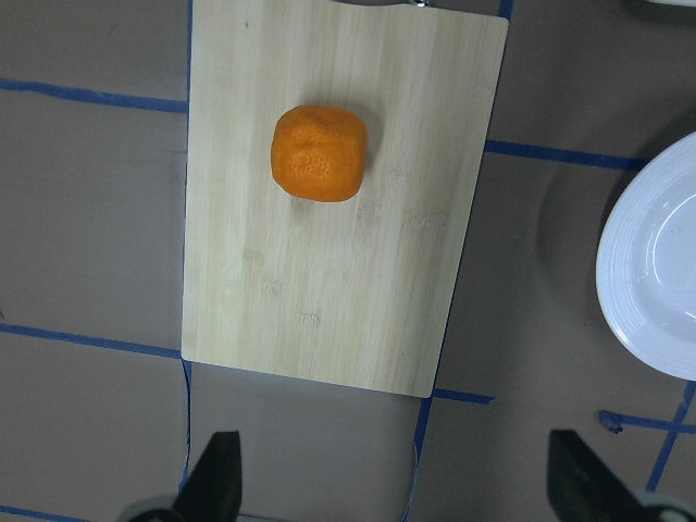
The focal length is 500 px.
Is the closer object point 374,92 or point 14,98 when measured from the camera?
point 374,92

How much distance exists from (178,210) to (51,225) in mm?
123

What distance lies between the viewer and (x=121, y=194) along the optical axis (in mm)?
448

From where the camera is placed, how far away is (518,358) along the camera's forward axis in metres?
0.473

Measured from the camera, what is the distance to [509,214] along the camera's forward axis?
0.432m

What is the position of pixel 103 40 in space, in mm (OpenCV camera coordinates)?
(-203, -179, 408)

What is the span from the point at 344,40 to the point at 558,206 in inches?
8.78

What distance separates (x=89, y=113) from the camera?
0.428m

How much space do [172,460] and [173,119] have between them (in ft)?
1.163

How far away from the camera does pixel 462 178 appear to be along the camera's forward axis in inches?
16.43

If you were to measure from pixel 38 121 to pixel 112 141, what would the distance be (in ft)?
0.217

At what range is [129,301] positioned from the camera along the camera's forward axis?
1.578 ft

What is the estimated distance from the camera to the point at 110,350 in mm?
500

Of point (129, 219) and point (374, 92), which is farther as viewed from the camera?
point (129, 219)

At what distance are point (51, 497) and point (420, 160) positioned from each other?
21.70 inches

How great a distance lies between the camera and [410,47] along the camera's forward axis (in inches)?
15.33

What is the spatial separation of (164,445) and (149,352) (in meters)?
0.110

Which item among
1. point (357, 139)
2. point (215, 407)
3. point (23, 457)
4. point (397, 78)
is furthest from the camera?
point (23, 457)

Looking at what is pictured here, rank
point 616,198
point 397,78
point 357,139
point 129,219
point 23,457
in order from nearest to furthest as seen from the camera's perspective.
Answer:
point 357,139 < point 397,78 < point 616,198 < point 129,219 < point 23,457

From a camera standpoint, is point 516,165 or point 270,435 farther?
point 270,435

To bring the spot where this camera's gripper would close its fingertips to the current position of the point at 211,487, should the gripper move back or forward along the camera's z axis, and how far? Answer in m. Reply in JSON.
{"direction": "back", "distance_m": 0.042}

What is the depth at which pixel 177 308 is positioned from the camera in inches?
18.90

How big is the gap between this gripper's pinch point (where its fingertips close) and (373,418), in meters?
0.357

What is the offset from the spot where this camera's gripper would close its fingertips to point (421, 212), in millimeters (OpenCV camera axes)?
(47, -99, 268)

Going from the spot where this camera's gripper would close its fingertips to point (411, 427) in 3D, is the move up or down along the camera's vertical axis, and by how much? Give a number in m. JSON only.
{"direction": "down", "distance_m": 0.110}

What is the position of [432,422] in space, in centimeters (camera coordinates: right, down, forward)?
(7.9, 16.2, 50.1)

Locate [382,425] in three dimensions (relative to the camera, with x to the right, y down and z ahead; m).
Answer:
(0.030, 0.167, 0.506)
